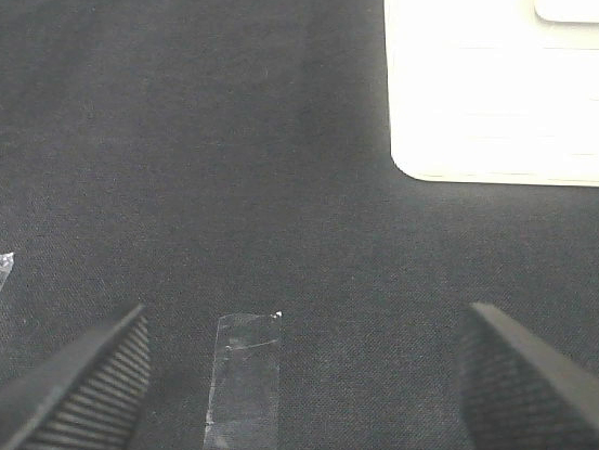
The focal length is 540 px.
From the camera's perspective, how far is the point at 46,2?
62.0 centimetres

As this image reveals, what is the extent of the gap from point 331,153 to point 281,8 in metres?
0.229

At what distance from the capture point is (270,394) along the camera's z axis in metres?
0.349

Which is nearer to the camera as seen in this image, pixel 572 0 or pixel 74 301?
pixel 572 0

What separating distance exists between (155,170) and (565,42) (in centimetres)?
32.2

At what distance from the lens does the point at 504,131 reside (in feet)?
1.282

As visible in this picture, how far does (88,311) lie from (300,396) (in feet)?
0.528

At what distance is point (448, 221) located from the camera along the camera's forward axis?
1.393 feet

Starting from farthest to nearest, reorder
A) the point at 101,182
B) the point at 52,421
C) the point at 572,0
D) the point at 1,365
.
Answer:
1. the point at 101,182
2. the point at 1,365
3. the point at 572,0
4. the point at 52,421

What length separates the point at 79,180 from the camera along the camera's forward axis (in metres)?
0.459

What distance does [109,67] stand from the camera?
0.547 metres

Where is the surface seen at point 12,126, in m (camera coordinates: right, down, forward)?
(-0.263, -0.091, 0.500)

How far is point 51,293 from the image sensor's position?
15.60 inches

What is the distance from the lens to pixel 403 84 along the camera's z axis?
38.5cm

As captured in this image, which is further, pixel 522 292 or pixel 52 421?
pixel 522 292

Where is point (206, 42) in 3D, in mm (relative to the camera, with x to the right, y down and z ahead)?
(-98, -192, 568)

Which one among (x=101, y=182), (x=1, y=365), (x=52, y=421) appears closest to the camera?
(x=52, y=421)

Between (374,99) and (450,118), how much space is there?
139 millimetres

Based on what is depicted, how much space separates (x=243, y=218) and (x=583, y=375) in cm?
35.5

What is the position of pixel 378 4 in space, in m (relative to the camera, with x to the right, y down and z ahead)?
(0.089, -0.247, 0.602)

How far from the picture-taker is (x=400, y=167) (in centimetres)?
45.3

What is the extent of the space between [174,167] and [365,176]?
0.536 ft
